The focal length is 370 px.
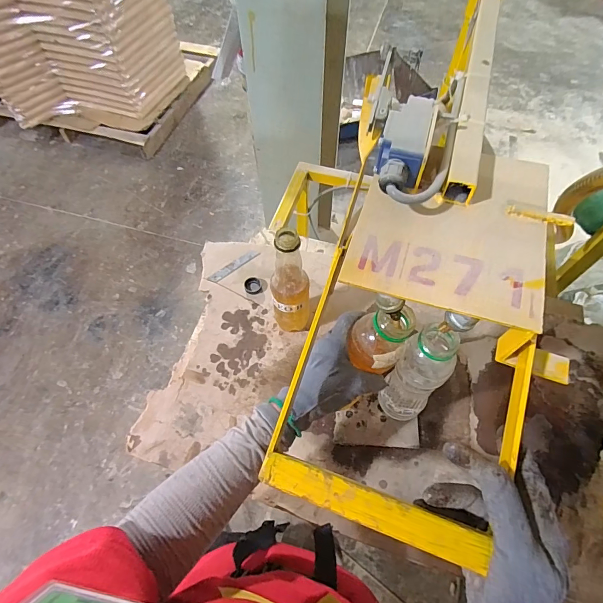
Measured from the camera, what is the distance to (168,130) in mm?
2075

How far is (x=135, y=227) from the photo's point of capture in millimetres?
1735

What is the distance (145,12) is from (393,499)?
231.8 cm

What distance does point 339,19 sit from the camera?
100.6cm

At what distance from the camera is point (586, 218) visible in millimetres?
934

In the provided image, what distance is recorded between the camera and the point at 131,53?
1.829m

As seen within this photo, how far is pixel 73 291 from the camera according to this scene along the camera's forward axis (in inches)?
60.77

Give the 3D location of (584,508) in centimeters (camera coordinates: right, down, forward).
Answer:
(36.0, 26.3, 47.6)

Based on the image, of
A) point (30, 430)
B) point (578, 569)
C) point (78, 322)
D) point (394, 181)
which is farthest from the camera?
point (78, 322)

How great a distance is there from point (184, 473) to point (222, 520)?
56mm

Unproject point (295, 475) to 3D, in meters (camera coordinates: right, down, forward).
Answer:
(-0.004, 0.136, 0.293)

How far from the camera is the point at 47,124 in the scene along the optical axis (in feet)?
6.612

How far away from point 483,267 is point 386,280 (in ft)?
0.265

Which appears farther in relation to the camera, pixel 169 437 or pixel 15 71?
pixel 15 71

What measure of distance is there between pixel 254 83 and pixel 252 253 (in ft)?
1.715

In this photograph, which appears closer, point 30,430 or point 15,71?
point 30,430

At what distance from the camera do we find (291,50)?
0.854 metres

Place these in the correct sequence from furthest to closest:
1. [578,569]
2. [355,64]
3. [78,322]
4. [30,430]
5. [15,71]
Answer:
[355,64] > [15,71] > [78,322] > [30,430] > [578,569]

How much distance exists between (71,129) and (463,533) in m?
2.442

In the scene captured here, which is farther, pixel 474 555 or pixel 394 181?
pixel 394 181

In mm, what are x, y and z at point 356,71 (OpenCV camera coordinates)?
(314, -1313, 2134)

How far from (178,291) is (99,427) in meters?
0.587

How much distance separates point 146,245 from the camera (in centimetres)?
168.5
